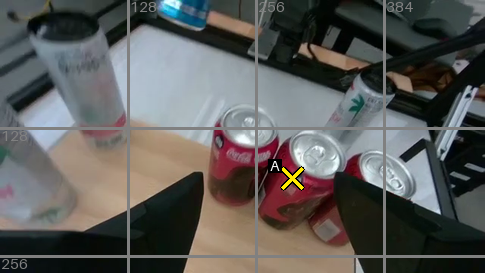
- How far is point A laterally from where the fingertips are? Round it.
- Right by 3 cm
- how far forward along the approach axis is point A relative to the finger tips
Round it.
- 9 cm
